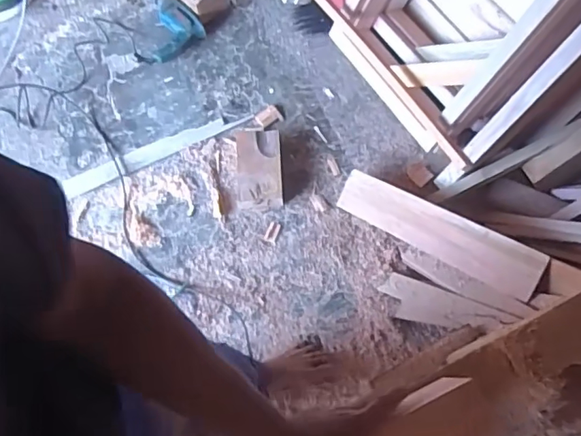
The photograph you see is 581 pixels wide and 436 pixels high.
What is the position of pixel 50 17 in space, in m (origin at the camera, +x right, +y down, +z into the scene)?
(-0.768, -0.640, 1.684)

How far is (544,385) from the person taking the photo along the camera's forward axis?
2.052 ft

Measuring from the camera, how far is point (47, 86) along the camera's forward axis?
1.594 meters

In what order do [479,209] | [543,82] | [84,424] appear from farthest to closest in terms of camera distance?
[479,209], [543,82], [84,424]

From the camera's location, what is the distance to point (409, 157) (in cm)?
148.7

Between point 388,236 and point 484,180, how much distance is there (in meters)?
0.282

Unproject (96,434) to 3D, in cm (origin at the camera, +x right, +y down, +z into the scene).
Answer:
(-13.9, 15.5, 37.7)

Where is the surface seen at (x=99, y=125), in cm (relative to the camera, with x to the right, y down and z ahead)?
(-55.9, -27.0, 154.4)

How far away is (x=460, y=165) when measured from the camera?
1.321 meters

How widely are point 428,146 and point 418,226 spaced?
30.0 cm

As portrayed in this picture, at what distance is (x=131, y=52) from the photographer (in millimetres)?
1614

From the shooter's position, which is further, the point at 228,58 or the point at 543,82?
the point at 228,58

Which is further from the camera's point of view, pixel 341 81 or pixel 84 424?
pixel 341 81

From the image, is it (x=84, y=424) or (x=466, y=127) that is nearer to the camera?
(x=84, y=424)

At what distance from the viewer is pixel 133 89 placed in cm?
159.1

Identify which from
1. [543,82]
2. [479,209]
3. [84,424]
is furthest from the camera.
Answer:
[479,209]

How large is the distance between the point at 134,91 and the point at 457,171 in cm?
96.6

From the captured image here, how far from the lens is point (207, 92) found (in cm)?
158.2

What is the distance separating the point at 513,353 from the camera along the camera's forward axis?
25.21 inches

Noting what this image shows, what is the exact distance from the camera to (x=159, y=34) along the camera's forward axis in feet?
5.363

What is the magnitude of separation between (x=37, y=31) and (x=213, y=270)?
0.984 meters

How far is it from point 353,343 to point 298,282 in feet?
0.675

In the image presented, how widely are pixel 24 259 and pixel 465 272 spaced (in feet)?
3.493
